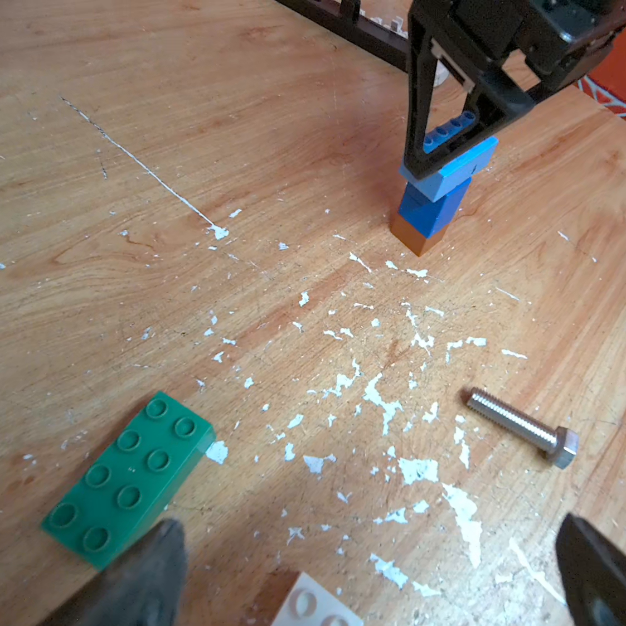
The approach depth from the fingertips to the grey metal bolt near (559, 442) is about ten centimetres.
To line the gripper up with the grey metal bolt, it needs to move eleven centimetres right.
